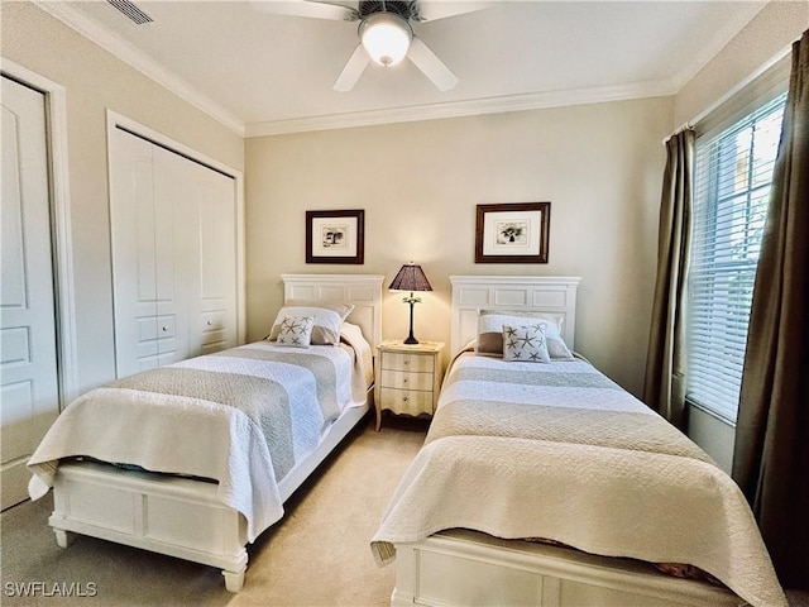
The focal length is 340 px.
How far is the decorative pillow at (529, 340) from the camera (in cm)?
239.3
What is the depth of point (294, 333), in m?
2.754
